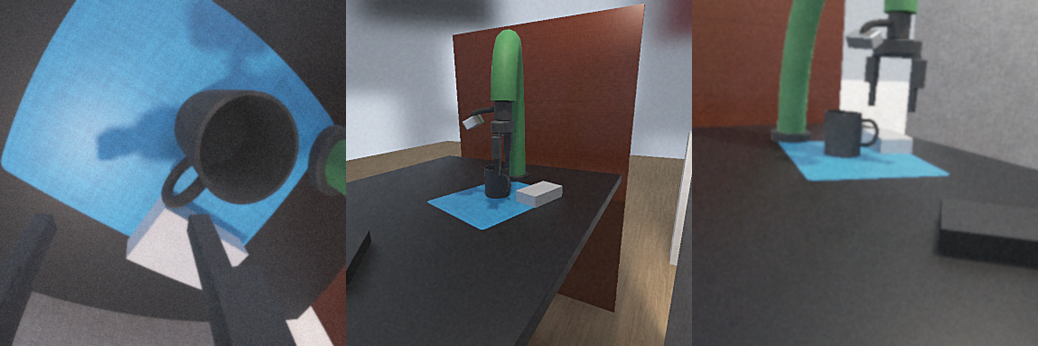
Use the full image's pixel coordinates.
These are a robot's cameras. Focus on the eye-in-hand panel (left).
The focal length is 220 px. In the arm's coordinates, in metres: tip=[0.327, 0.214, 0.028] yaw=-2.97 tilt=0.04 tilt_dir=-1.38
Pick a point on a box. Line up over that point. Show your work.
Box: at (172, 244)
Spot straight below the gripper: (128, 168)
Error right in the picture ≈ 0.044 m
Error up in the picture ≈ -0.068 m
Picture right, in the arm's axes = (cos(yaw), sin(yaw)) = (cos(-2.97), sin(-2.97)) = (-0.985, -0.171)
Picture up, in the arm's axes = (-sin(yaw), cos(yaw)) = (0.171, -0.985)
Move = error right × picture right + error up × picture up = 0.044 × (-0.985, -0.171) + (-0.068) × (0.171, -0.985) = (-0.055, 0.059) m
New position = tip + move = (0.327, 0.214) + (-0.055, 0.059) = (0.272, 0.273) m
Distance to move = √((-0.055)² + 0.059²) = 0.081 m
Lined up before the move (within 0.02 m)? 0.081 ≥ 0.02, so no
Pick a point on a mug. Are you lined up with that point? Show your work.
Mug: at (233, 146)
Spot straight below the gripper: (128, 168)
Error right in the picture ≈ 0.104 m
Error up in the picture ≈ 0.028 m
Picture right, in the arm's axes = (cos(yaw), sin(yaw)) = (cos(-2.97), sin(-2.97)) = (-0.985, -0.171)
Picture up, in the arm's axes = (-sin(yaw), cos(yaw)) = (0.171, -0.985)
Move = error right × picture right + error up × picture up = 0.104 × (-0.985, -0.171) + 0.028 × (0.171, -0.985) = (-0.098, -0.045) m
New position = tip + move = (0.327, 0.214) + (-0.098, -0.045) = (0.229, 0.169) m
Distance to move = √((-0.098)² + (-0.045)²) = 0.108 m
Lined up (within 0.02 m)? 0.108 ≥ 0.02, so no
